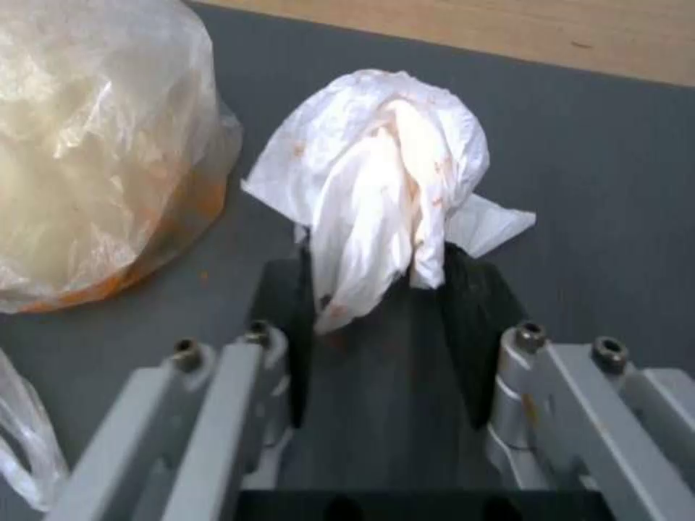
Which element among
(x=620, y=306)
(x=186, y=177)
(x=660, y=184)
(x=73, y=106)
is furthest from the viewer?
(x=660, y=184)

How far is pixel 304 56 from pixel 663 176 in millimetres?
172

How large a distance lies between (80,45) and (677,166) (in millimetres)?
230

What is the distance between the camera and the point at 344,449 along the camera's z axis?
0.323 ft

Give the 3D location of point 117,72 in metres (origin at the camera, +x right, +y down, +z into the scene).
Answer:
(-0.056, -0.035, 0.085)

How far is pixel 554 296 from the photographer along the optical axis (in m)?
0.13

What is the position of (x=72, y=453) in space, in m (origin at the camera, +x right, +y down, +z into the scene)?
(-0.073, 0.038, 0.092)

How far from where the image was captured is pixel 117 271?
103 mm

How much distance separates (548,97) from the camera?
0.17 metres

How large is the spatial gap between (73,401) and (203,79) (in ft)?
0.25

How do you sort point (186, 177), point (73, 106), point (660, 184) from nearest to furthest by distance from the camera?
point (73, 106) < point (186, 177) < point (660, 184)

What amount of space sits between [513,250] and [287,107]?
0.11 m

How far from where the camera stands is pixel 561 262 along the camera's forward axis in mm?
132

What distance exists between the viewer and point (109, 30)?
8.5 cm

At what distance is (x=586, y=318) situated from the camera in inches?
4.83

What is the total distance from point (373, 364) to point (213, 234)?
0.07 metres

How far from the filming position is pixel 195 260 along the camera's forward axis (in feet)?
0.39

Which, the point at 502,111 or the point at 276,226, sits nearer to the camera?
the point at 276,226

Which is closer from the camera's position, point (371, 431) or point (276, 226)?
point (371, 431)

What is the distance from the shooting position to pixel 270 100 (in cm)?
15.9

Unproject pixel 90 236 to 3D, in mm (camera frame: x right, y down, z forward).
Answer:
(-69, -5, 94)

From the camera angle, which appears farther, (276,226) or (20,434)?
(276,226)
